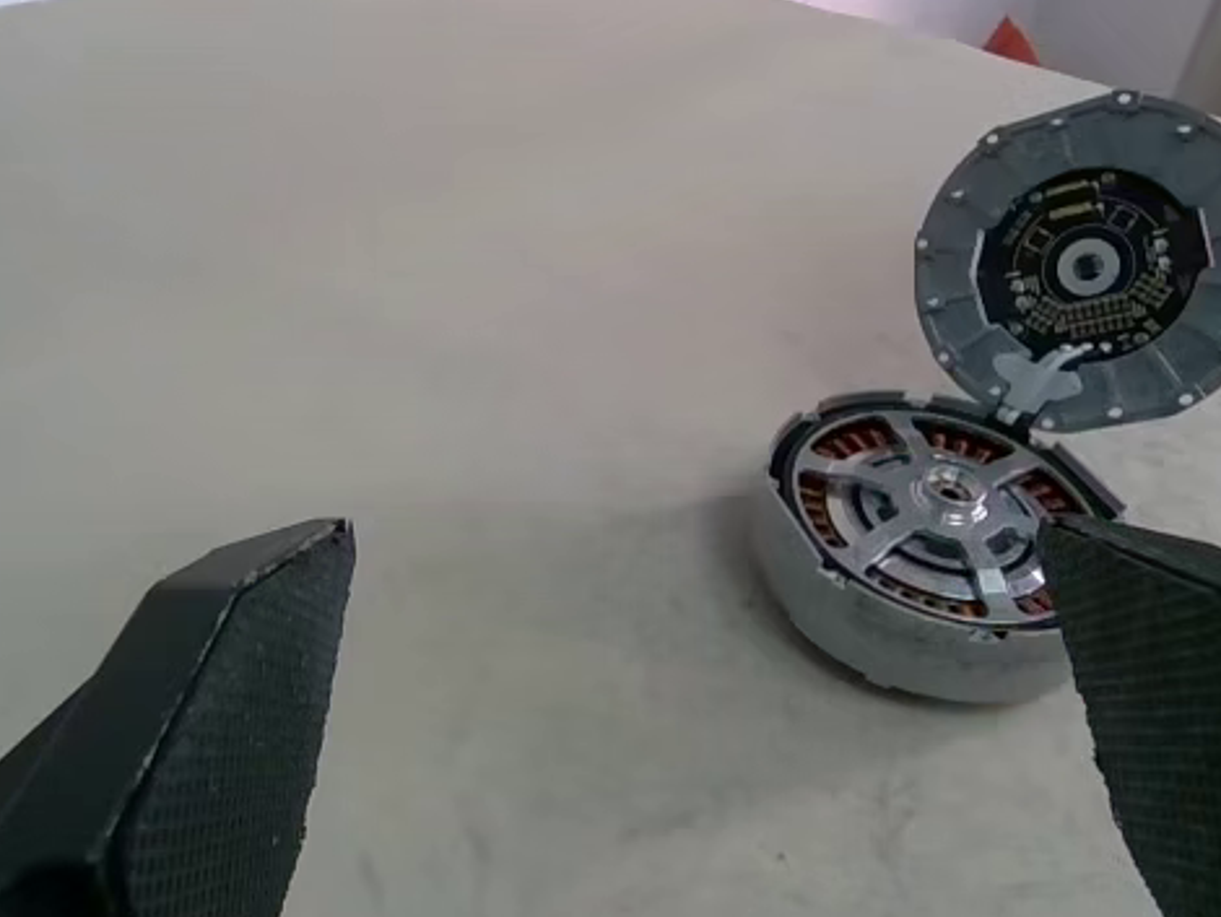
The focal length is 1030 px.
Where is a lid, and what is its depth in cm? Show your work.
Location: (1105, 248)
Edge pixels: (1053, 112), (1150, 416)
Size in the image = √((1150 − 1053)² + (416 − 112)²) = 319 px
Real size ≈ 7.5 cm
Depth = focal length × real size / size in the image = 1030 × 7.5 / 319 = 24.2 cm
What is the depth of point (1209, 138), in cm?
21.2
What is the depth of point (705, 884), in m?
0.19
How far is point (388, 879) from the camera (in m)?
0.19
